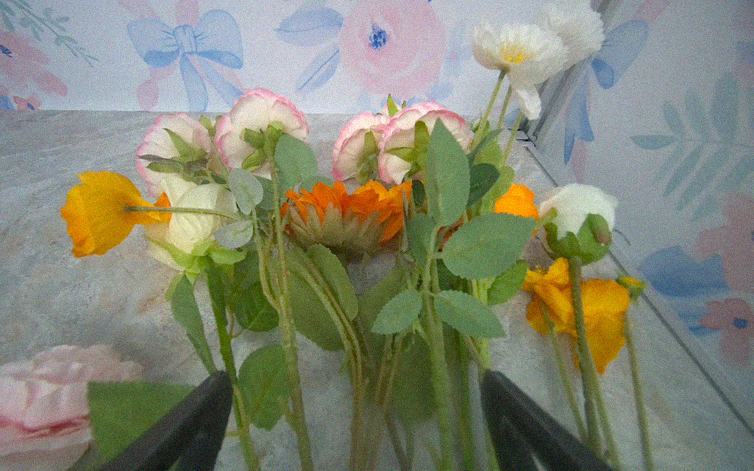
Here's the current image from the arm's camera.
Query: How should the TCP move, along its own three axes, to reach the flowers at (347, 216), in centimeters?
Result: Left 0.4 cm, up 2.3 cm, forward 9.1 cm.
